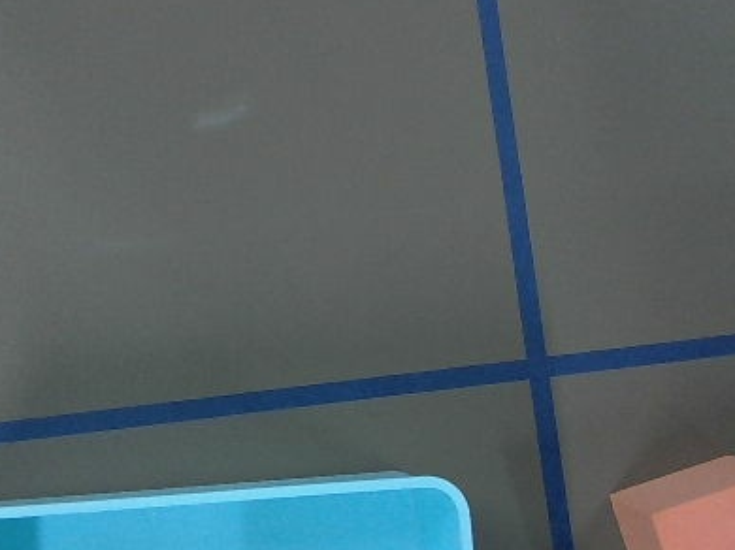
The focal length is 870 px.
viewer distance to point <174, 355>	423 mm
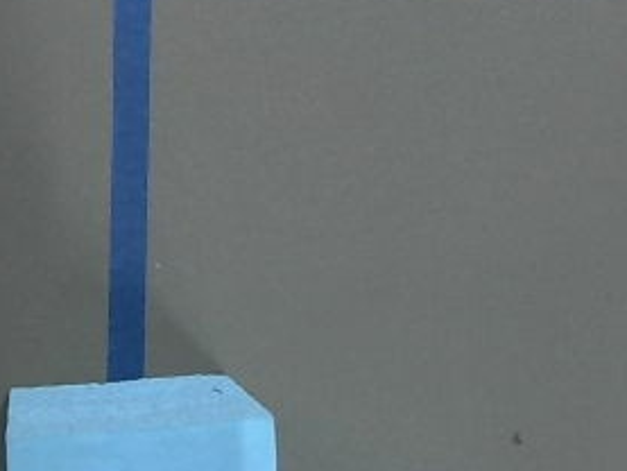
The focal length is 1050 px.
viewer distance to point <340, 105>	292 mm
